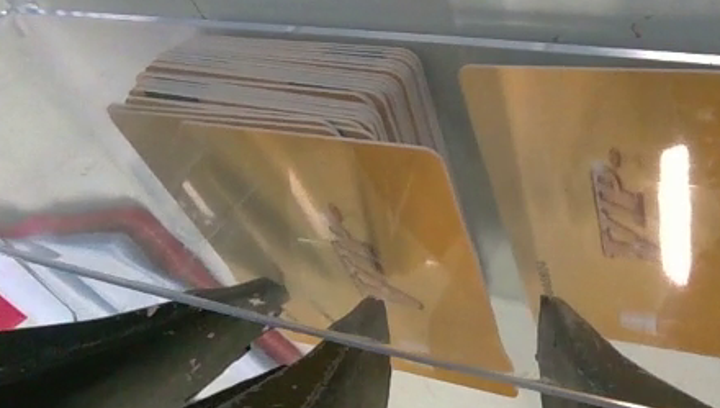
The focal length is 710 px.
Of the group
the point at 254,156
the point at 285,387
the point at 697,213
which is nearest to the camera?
the point at 285,387

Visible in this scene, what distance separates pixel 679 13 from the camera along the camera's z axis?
10.1cm

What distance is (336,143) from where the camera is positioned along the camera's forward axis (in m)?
0.136

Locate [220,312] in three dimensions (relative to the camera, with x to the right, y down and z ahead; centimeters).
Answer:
(-3.1, 2.5, 16.5)

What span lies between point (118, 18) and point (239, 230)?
0.054 meters

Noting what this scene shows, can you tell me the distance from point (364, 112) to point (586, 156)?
4.1 centimetres

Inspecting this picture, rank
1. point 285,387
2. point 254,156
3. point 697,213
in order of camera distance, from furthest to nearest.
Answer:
point 254,156 > point 697,213 > point 285,387

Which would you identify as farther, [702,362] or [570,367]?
[702,362]

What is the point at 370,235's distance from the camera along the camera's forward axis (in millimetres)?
156

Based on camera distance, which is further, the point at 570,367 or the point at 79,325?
the point at 79,325

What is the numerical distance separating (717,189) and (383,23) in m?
0.067

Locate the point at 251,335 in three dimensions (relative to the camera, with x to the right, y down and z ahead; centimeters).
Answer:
(-2.6, 3.2, 17.7)

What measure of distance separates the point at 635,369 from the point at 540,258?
0.058 meters

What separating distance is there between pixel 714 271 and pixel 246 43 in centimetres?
10.4

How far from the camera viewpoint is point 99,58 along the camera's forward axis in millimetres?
183

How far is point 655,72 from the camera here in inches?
4.18

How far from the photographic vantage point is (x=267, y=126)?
13.9cm

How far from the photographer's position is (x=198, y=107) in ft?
0.474

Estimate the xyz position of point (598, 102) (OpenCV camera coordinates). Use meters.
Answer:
(0.040, -0.017, 0.115)

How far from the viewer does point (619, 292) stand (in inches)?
5.97

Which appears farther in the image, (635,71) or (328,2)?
(328,2)

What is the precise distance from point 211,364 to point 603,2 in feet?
0.393

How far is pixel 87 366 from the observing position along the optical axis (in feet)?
0.479
